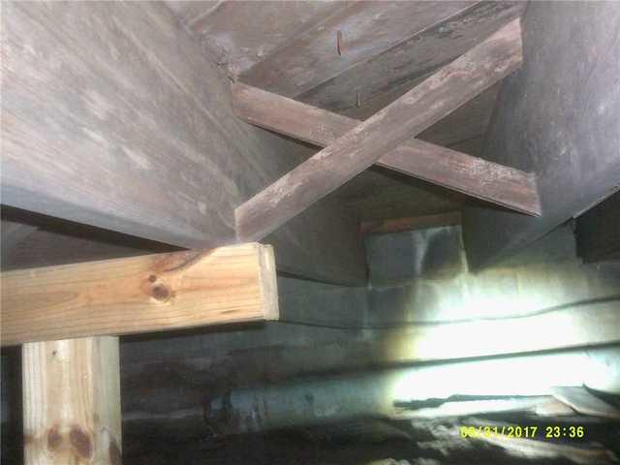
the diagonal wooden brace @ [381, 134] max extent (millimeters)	404
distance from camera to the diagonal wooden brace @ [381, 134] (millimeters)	836
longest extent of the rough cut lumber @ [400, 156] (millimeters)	426
